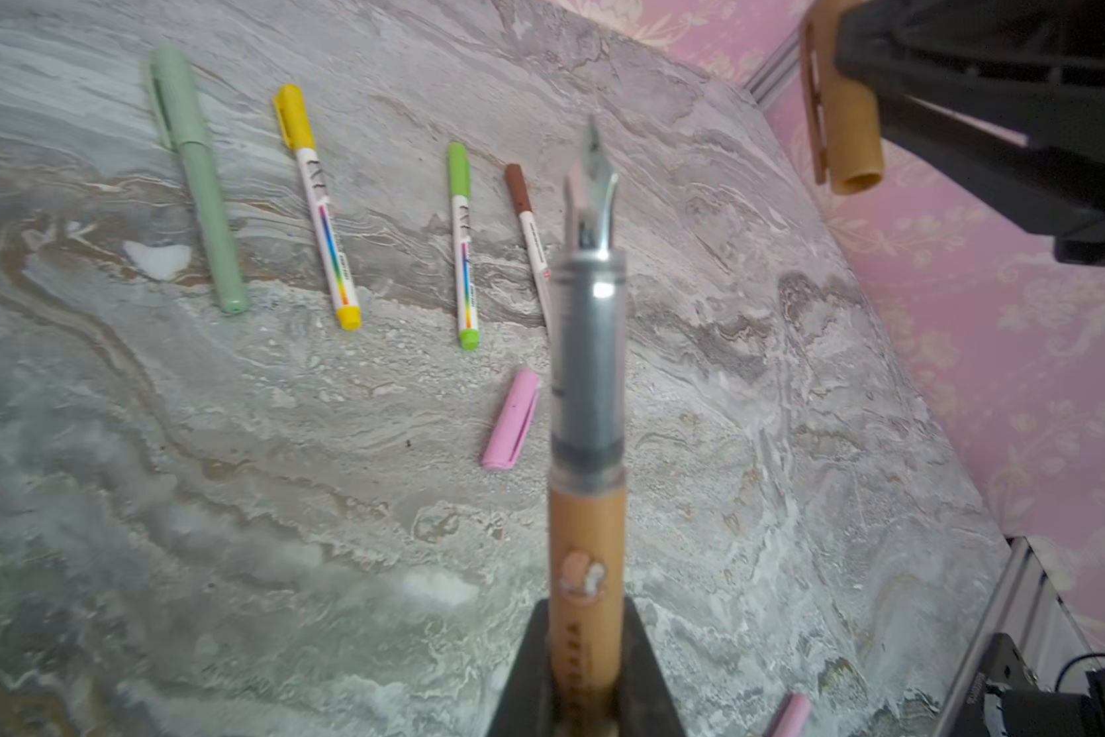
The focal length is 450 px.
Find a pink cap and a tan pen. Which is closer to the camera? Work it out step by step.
Pink cap: pixel (524, 394), depth ≈ 24.9 cm
Tan pen: pixel (586, 275), depth ≈ 5.7 cm
Comparison: 5.7 < 24.9
Closer: tan pen
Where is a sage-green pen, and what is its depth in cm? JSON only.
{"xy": [176, 106], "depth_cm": 21.1}
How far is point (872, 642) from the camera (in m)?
0.337
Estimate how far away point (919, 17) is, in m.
0.115
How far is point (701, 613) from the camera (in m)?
0.266
